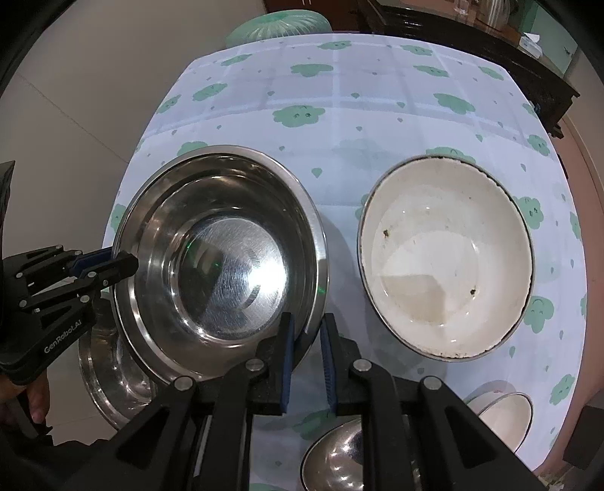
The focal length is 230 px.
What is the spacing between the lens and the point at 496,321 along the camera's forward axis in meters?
0.139

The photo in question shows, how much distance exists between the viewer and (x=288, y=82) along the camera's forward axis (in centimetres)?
28.2

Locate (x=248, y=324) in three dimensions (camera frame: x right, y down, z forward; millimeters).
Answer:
(-44, 51, 174)

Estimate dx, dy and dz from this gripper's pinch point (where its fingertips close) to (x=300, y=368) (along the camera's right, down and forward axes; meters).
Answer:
(-0.005, 0.065, 0.071)

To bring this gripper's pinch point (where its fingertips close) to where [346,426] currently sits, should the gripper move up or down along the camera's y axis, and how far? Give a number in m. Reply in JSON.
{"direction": "down", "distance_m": 0.085}

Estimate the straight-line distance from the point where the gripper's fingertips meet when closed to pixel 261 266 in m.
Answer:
0.068

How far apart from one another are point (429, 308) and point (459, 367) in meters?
0.073

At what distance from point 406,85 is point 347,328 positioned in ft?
1.137

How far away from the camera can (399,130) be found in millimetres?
235

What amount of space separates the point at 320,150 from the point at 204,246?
0.163m

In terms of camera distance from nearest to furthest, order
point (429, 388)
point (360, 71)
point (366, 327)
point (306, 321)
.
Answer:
1. point (429, 388)
2. point (306, 321)
3. point (366, 327)
4. point (360, 71)

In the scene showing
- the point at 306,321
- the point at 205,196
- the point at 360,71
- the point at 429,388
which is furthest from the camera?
the point at 360,71

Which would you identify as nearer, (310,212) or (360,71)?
(310,212)

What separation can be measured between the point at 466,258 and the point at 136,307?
31.2 centimetres

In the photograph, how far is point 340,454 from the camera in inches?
5.79

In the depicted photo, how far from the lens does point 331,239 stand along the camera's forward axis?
8.69 inches

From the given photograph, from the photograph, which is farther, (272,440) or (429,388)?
(272,440)

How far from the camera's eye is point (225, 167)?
5.90 inches

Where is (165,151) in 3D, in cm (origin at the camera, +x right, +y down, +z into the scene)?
(-22.2, -17.2, 29.3)

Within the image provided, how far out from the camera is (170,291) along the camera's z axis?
0.599 feet

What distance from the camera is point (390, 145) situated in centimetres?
23.2

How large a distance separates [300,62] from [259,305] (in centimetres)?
39.8

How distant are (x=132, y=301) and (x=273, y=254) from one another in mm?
132

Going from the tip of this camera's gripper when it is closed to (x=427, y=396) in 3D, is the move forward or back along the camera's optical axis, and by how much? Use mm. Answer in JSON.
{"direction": "back", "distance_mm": 71}

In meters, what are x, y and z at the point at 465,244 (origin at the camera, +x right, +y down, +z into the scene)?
(0.165, -0.016, 0.196)

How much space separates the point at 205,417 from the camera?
0.203 ft

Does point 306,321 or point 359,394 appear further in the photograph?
point 306,321
